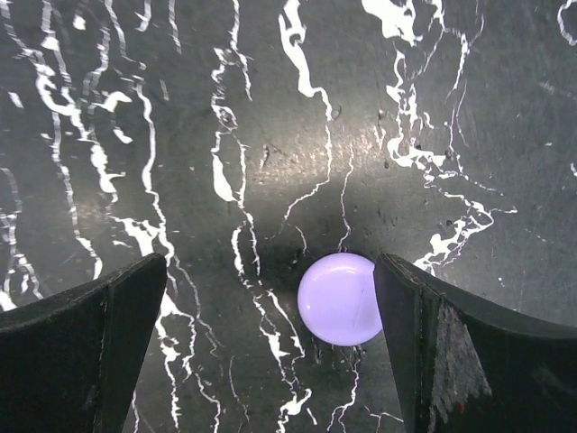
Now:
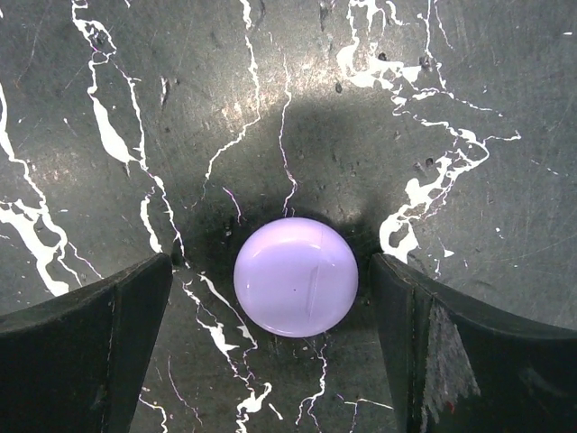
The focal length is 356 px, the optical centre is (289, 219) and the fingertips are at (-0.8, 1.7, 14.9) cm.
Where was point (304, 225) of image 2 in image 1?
[354, 259]
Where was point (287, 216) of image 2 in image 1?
[340, 251]
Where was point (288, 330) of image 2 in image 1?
[336, 338]
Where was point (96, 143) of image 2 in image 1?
[209, 186]
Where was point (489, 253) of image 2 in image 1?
[494, 297]
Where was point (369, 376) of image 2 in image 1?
[392, 392]
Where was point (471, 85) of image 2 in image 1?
[481, 172]
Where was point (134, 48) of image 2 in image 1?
[249, 126]
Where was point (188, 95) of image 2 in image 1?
[281, 160]
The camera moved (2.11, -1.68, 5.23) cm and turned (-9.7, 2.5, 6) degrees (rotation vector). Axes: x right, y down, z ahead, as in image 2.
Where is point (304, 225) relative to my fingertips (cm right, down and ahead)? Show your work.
Same point in image 1: (354, 259)
Lens distortion: small
With the camera's turn undone = (354, 259) rotated by (9.7, -2.5, -6) degrees = (339, 192)
Parallax in x = 339 − 304 = 35 px
Pixels from centre = 339 − 289 = 50 px
Depth = (focal length × move right − pixels from centre × move ahead) ÷ parallax = (356 × 2.11 − 50 × 5.23) ÷ 35 = (751.16 − 261.5) ÷ 35 = 489.66 ÷ 35 = 14.0 cm
Right of the camera = (x − centre x) × depth ÷ focal length = (304 − 289) × 14.0 ÷ 356 = 0.6 cm
Down from the camera = (y − centre y) × depth ÷ focal length = (225 − 219) × 14.0 ÷ 356 = 0.2 cm
Offset = (right, down, depth) − fingertips = (0.6, 0.2, 14.0) − (-0.8, 1.7, 14.9) = (1.4, -1.5, -0.9) cm
Between the fingers? maybe
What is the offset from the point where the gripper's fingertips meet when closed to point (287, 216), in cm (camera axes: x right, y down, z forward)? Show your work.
Same point in image 1: (340, 251)
Lens distortion: small
With the camera's turn undone = (340, 251) rotated by (9.7, -2.5, -6) degrees = (324, 186)
Parallax in x = 324 − 287 = 37 px
Pixels from centre = 324 − 289 = 35 px
Depth = (focal length × move right − pixels from centre × move ahead) ÷ parallax = (356 × 2.11 − 35 × 5.23) ÷ 37 = (751.16 − 183.05) ÷ 37 = 568.11 ÷ 37 = 15.4 cm
Right of the camera = (x − centre x) × depth ÷ focal length = (287 − 289) × 15.4 ÷ 356 = -0.1 cm
Down from the camera = (y − centre y) × depth ÷ focal length = (216 − 219) × 15.4 ÷ 356 = -0.1 cm
Offset = (right, down, depth) − fingertips = (-0.1, -0.1, 15.4) − (-0.8, 1.7, 14.9) = (0.7, -1.8, 0.5) cm
Between the fingers? no
